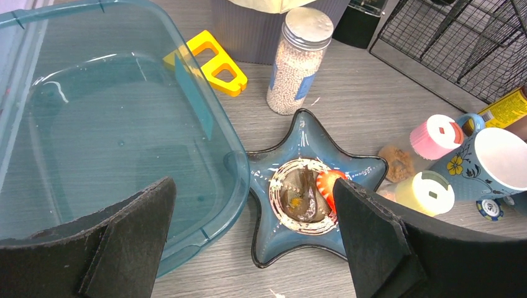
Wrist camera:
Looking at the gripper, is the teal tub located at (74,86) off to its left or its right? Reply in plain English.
To grasp the teal tub located at (74,86), the jaws have to slide left.
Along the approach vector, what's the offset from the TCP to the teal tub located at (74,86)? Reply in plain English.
Counting only the direction the gripper points, the teal tub located at (74,86) is ahead of the jaw tips by 242 millimetres.
